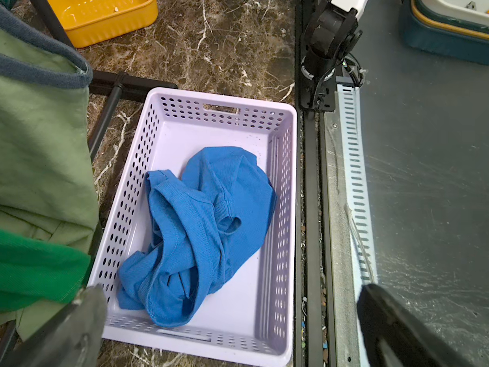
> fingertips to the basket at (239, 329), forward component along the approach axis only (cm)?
around 17 centimetres
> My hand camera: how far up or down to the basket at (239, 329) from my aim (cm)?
30 centimetres down
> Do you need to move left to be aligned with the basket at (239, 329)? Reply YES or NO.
NO
